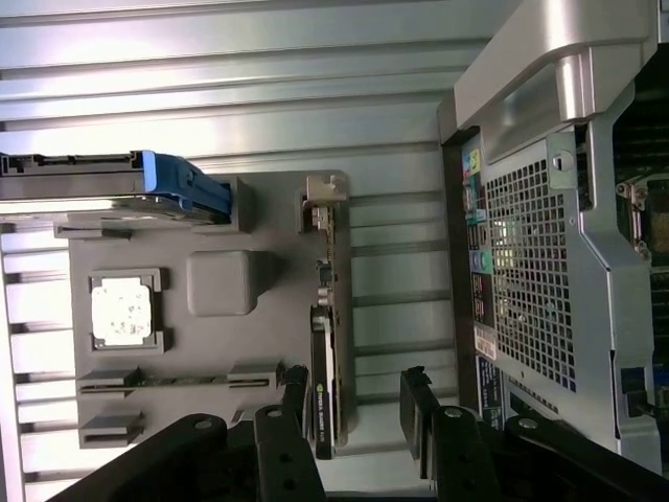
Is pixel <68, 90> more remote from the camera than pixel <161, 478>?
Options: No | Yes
Yes
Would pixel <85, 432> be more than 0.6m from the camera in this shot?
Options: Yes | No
No
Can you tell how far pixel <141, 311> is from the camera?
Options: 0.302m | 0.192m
0.302m
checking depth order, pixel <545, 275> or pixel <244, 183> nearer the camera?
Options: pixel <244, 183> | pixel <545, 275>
pixel <545, 275>
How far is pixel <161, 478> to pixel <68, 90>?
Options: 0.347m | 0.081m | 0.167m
0.347m
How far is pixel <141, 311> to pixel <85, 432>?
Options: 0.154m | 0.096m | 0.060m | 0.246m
0.096m
